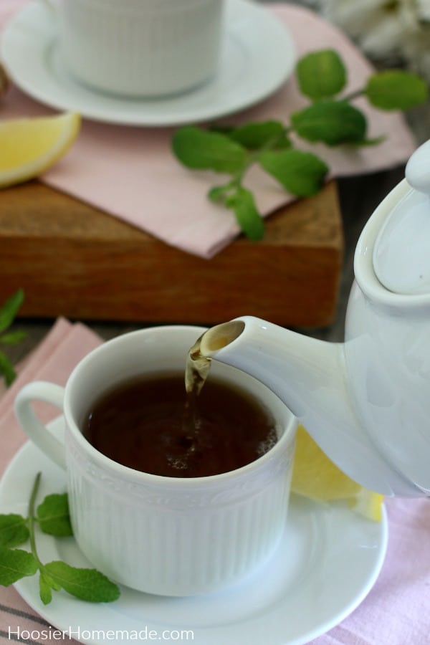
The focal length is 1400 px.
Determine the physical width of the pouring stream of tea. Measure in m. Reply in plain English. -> Somewhere near 0.008 m.
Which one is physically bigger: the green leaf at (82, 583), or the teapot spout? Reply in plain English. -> The teapot spout is bigger in reality.
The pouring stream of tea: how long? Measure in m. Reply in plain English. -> 0.042 m.
